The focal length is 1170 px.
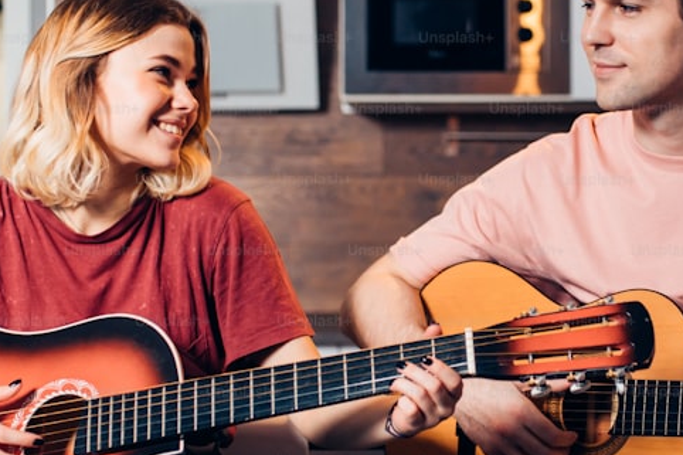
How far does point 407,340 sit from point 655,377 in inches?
12.5

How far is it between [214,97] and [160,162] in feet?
6.13

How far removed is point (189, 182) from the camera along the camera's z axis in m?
1.63

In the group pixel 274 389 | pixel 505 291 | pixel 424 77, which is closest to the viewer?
pixel 274 389

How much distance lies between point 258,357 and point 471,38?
1827mm

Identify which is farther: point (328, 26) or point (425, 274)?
point (328, 26)

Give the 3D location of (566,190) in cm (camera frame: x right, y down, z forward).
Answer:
(31, -5, 163)

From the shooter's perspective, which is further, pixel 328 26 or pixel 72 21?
pixel 328 26

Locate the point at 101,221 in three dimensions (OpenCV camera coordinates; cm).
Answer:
(-32, -1, 162)

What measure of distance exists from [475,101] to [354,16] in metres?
0.40

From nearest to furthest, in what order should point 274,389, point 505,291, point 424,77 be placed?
point 274,389 < point 505,291 < point 424,77

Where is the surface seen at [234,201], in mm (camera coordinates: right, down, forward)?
(-145, -34, 1633)

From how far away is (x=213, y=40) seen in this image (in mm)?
3349

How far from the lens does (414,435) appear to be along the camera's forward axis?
153 centimetres

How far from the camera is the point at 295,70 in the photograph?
3.46 meters

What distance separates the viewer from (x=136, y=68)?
158 cm

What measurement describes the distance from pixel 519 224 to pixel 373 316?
247mm

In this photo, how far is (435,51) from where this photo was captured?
3.20m

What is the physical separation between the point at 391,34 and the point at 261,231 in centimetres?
170

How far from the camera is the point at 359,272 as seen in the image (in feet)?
11.9

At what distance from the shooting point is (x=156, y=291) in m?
1.55

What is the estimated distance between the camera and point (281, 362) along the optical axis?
1.54m

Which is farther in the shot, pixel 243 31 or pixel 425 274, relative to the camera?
pixel 243 31
